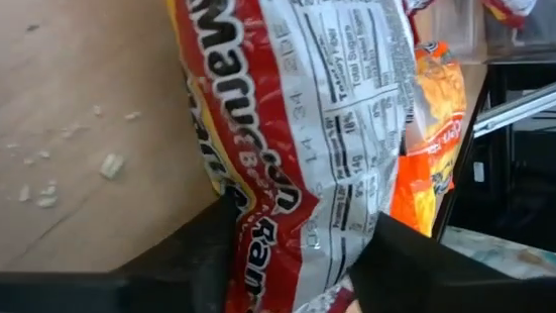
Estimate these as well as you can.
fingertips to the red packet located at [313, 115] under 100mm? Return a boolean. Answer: True
